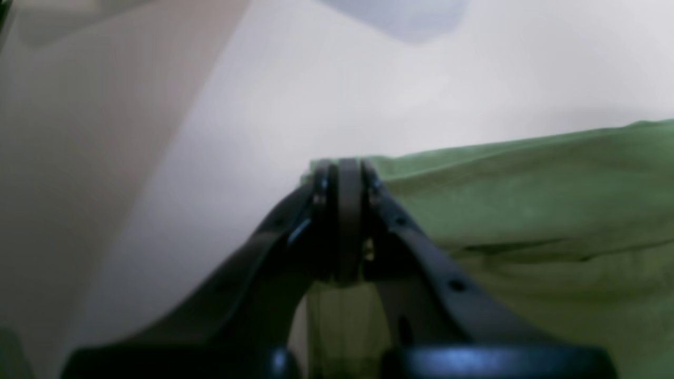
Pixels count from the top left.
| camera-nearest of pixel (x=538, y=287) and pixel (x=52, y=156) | Pixel (x=538, y=287) |
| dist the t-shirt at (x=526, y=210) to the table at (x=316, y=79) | 18.5cm |
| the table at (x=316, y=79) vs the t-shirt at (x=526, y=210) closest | The t-shirt |
